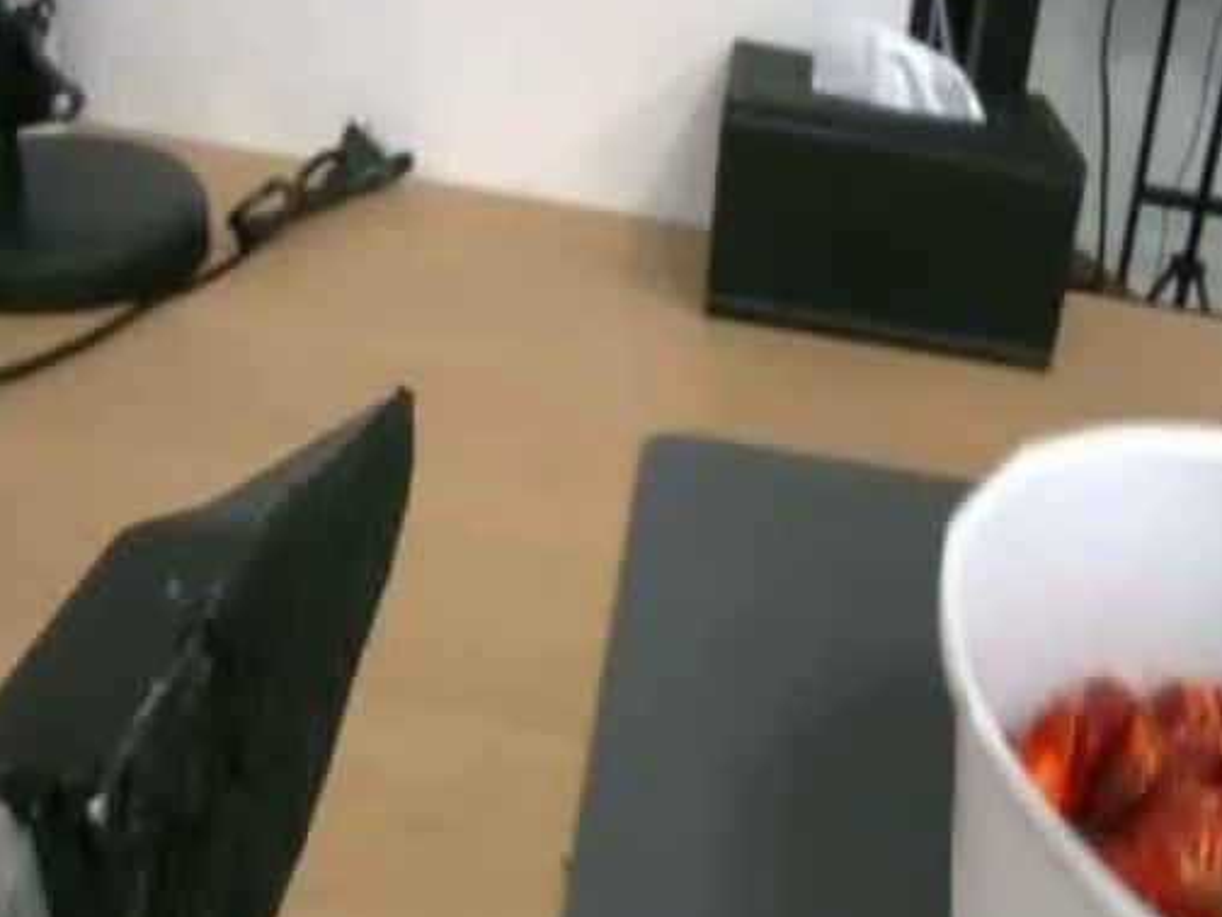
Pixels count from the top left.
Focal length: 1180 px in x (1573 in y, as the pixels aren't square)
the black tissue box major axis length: 20 centimetres
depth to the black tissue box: 66 centimetres
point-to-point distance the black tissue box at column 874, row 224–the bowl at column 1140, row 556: 29 centimetres
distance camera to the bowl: 40 centimetres
